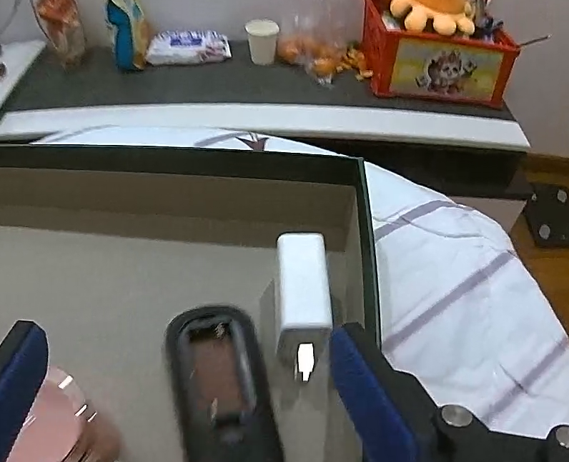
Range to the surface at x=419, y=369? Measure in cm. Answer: 21.8 cm
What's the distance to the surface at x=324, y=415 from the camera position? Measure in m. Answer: 0.200 m
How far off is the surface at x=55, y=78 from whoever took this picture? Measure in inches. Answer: 35.9 in
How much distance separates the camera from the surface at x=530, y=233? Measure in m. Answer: 1.218 m
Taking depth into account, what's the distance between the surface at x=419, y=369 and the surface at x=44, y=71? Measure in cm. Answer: 108.2 cm
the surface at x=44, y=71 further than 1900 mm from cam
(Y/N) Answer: N
